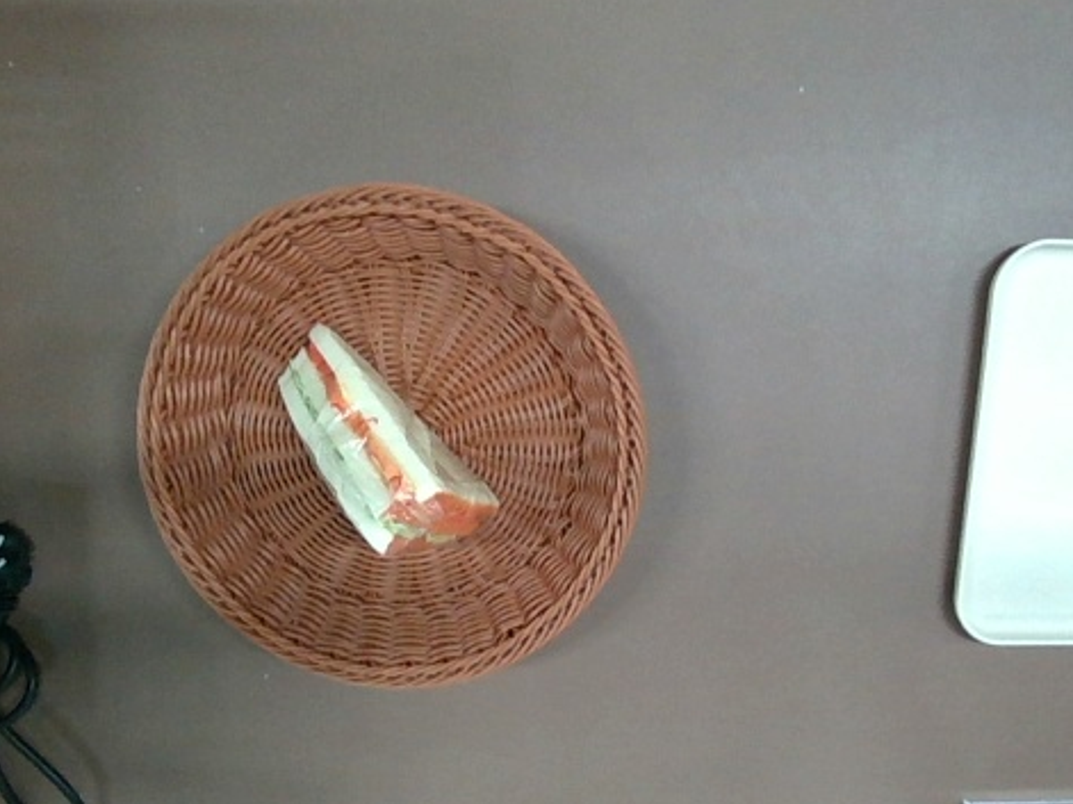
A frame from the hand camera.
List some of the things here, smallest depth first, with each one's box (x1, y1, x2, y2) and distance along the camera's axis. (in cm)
wrapped sandwich: [278, 323, 499, 556]; 47.3 cm
round wicker basket: [139, 184, 647, 688]; 54.0 cm

